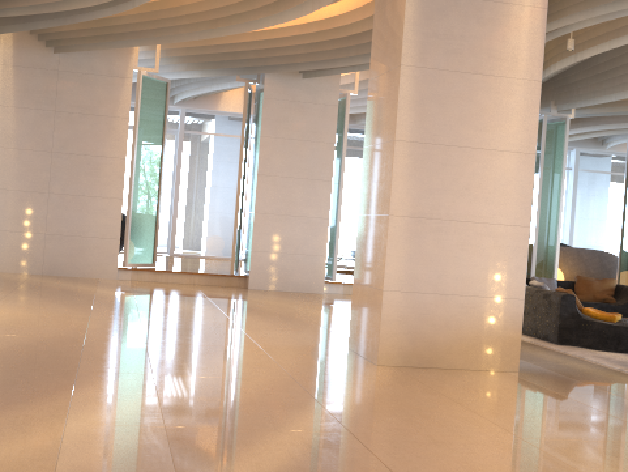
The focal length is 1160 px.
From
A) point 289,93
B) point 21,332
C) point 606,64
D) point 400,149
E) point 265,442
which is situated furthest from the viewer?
point 289,93

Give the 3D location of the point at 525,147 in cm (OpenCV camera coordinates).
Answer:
(181, -76, 977)

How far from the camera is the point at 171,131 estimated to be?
26.4 meters

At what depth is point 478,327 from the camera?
31.9 ft

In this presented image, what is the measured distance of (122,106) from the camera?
18940 mm

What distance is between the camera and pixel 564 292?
1287 centimetres

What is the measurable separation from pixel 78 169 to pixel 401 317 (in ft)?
34.1

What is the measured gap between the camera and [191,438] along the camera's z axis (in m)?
5.90

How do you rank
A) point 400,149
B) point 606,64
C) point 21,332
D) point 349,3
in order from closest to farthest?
point 400,149, point 21,332, point 349,3, point 606,64

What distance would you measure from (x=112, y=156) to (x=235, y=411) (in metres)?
12.6

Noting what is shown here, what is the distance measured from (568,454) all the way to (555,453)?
7 cm

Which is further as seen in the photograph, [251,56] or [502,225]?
[251,56]

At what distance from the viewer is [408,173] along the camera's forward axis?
31.5 feet

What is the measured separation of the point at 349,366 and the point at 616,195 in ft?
66.6

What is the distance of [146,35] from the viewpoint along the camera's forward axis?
16.7 metres

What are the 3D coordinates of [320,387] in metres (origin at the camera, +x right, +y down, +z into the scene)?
(0.05, 1.05, 8.06)

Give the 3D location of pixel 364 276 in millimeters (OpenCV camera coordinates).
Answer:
(458, 361, 10328)

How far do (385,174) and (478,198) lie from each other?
0.81 meters

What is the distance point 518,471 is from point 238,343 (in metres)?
5.30

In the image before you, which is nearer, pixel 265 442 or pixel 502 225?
pixel 265 442

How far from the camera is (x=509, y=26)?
9732 millimetres

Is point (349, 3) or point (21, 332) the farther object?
point (349, 3)

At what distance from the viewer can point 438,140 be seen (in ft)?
31.6
